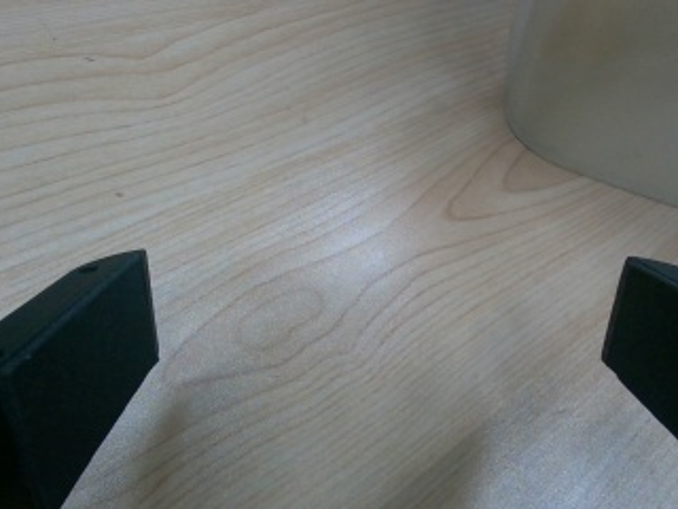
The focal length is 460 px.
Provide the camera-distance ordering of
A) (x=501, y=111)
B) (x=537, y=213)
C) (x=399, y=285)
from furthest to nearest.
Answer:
(x=501, y=111) → (x=537, y=213) → (x=399, y=285)

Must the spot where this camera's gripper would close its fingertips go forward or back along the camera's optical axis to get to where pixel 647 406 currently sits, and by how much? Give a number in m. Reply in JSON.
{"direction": "back", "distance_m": 0.034}

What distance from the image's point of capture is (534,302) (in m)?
0.137

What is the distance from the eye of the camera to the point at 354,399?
11.2cm

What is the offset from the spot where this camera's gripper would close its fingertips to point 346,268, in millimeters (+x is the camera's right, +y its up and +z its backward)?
(-7, 4, -20)

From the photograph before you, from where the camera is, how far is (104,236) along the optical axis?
12.7cm

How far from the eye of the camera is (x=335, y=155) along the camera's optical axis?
6.28 inches

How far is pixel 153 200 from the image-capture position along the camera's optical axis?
0.136 meters

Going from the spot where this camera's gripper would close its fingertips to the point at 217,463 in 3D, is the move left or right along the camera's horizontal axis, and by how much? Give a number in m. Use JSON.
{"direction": "left", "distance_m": 0.036}

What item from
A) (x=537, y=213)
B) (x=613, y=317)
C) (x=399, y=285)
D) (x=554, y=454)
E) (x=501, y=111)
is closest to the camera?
(x=613, y=317)

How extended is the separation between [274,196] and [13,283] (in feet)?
0.240

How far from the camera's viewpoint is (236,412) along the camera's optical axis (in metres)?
0.106

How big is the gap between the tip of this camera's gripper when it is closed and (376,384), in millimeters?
25

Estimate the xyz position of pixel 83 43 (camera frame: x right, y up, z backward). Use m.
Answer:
(-0.097, 0.080, -0.173)

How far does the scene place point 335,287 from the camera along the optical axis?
0.129 meters

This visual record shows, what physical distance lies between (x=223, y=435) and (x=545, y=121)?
0.150m

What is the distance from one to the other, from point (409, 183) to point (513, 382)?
0.236 feet

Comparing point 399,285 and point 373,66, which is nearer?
point 399,285

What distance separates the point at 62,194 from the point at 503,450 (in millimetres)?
138

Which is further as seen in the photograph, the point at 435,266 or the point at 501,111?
the point at 501,111

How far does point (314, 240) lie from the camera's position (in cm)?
13.7

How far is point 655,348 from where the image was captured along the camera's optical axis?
7.7 centimetres

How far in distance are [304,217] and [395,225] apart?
2.9cm

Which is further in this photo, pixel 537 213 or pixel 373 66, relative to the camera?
pixel 373 66

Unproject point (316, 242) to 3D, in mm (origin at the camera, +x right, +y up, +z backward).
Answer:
(-7, 3, -137)

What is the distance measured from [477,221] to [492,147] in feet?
0.131

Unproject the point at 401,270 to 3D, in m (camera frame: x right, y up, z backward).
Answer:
(0.018, -0.005, -0.136)
